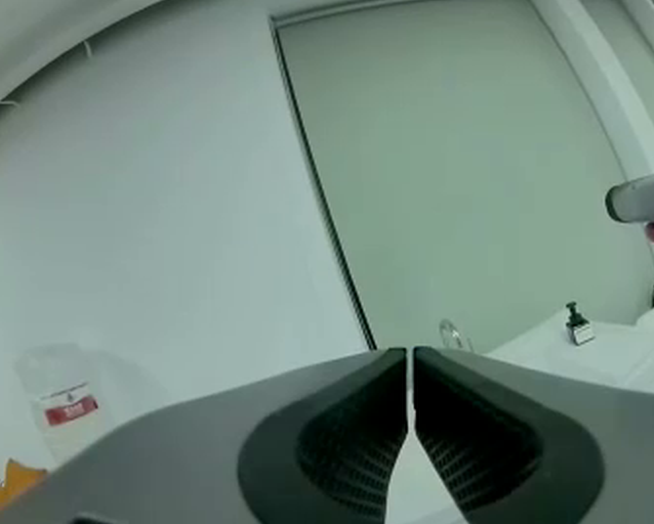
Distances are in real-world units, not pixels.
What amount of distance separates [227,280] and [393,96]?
0.977 metres

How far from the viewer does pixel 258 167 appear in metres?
1.023

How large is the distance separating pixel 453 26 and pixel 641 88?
4.220ft

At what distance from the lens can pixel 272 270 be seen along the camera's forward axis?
1.011 m

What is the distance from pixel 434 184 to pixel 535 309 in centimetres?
68.7

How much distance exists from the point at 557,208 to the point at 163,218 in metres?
1.602

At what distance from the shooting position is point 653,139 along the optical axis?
0.787 metres

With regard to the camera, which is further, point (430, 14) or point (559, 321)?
point (430, 14)

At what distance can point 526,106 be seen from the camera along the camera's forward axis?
102.9cm

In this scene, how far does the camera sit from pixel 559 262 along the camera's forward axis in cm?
101.1

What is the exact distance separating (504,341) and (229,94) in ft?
4.803

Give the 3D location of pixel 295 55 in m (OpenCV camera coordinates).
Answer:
(-0.189, -0.918, 1.168)

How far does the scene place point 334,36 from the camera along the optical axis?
3.762 feet

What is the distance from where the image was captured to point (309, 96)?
115.7cm

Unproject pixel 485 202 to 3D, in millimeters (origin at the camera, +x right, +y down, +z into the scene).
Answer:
(635, -233, 1056)

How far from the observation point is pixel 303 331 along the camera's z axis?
3.271 feet

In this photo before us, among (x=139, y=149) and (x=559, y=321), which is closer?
(x=559, y=321)

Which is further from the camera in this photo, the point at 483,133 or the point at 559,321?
the point at 483,133

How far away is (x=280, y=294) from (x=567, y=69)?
1.769 m

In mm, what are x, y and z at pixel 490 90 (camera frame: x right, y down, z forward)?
(721, -781, 1051)

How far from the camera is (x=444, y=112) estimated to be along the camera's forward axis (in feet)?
3.543
